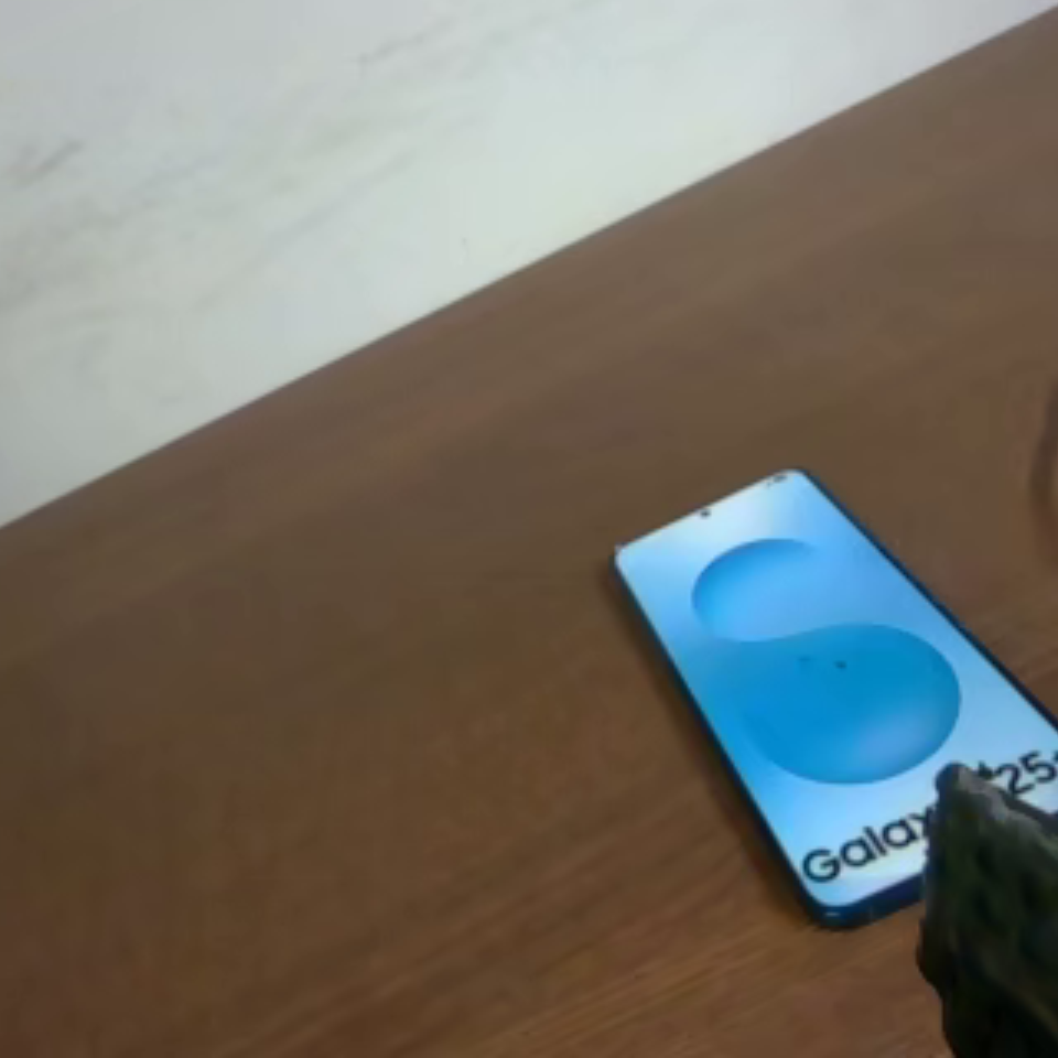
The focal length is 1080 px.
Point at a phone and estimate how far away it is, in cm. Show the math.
Location: (844, 682)
Opposite edges: (729, 755), (959, 626)
Apparent span = sqrt((959 - 729)**2 + (755 - 626)**2) = 264 px
Real span ~ 7.4 cm
Distance = focal length * real span / apparent span = 1080 * 7.4 / 264 = 30.3 cm
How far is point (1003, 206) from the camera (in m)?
0.482
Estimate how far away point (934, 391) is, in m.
0.397
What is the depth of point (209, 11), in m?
0.542
